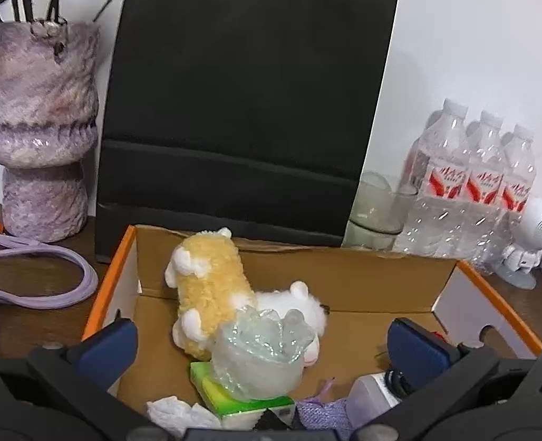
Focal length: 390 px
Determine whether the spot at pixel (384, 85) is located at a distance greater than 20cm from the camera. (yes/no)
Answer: yes
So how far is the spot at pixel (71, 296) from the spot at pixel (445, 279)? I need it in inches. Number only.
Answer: 14.8
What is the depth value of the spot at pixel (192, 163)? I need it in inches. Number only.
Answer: 14.6
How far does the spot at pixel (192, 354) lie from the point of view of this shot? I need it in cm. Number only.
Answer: 27.5
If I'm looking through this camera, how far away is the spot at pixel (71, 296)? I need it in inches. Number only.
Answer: 12.6
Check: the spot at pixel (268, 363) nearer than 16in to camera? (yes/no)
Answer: yes
